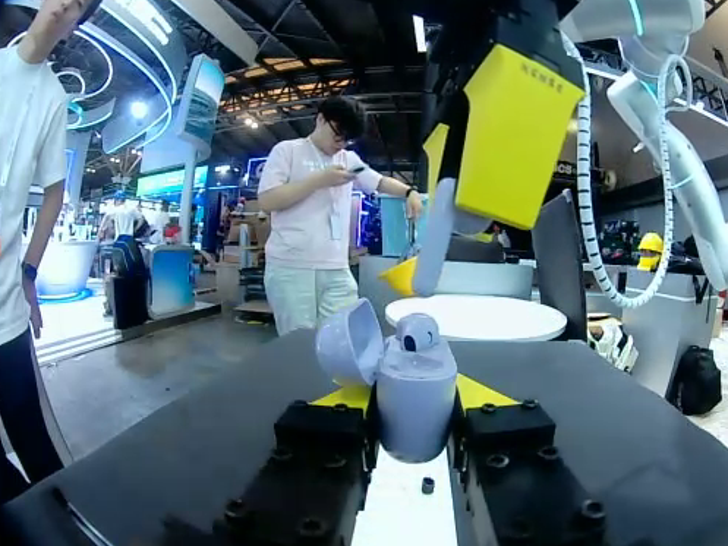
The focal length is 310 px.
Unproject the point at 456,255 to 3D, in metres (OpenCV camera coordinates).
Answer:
(0.418, -0.079, 1.359)

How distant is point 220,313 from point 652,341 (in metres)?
4.198

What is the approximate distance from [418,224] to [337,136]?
518 millimetres

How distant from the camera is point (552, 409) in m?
0.318

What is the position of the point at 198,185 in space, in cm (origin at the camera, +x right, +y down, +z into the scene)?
(-344.9, -171.2, 548.6)

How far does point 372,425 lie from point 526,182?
84 millimetres

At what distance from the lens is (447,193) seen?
68mm

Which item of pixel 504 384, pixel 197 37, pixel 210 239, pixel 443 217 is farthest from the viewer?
pixel 210 239

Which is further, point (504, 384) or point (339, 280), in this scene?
point (339, 280)

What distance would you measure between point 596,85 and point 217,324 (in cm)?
675.1

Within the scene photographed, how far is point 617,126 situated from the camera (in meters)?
3.579

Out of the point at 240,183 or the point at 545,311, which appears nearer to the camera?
the point at 545,311

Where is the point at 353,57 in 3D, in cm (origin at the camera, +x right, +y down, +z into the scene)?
(-32.6, -368.0, 439.0)

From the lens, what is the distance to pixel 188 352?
2.158 metres

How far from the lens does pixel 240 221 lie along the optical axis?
13.401ft

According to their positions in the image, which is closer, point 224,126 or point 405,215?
point 405,215

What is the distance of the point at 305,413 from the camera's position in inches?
3.27

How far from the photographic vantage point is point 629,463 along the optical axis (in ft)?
0.565

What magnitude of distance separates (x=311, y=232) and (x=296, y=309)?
11.59 inches

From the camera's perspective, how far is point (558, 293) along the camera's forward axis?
3.401 feet

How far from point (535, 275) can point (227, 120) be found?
6357 millimetres

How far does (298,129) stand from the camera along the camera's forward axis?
576.0 cm

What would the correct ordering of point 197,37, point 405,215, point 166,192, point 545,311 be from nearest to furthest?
point 545,311, point 405,215, point 197,37, point 166,192
